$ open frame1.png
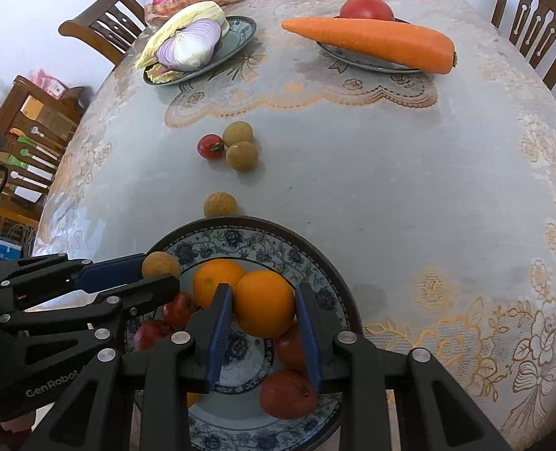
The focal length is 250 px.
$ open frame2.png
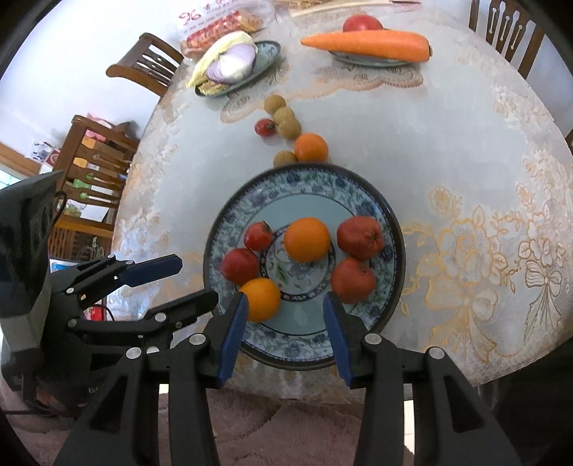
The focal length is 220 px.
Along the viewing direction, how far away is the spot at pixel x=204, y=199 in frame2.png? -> 0.254m
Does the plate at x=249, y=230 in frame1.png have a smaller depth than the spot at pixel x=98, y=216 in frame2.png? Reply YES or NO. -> YES
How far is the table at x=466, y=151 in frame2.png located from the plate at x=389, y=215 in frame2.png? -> 0.129m
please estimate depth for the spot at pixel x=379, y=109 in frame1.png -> 0.193m
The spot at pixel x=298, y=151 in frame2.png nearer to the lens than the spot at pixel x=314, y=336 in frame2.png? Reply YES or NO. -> NO
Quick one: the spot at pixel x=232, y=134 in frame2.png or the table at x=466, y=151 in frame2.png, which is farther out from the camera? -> The spot at pixel x=232, y=134 in frame2.png
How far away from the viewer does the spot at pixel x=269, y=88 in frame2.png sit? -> 0.271m
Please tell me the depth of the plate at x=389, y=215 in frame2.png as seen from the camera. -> 0.155m
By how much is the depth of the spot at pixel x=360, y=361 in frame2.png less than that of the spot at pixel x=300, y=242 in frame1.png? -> 0.078m
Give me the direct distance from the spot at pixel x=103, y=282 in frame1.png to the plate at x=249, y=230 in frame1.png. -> 0.106m
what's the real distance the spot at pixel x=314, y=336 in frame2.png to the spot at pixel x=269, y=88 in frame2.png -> 0.324m
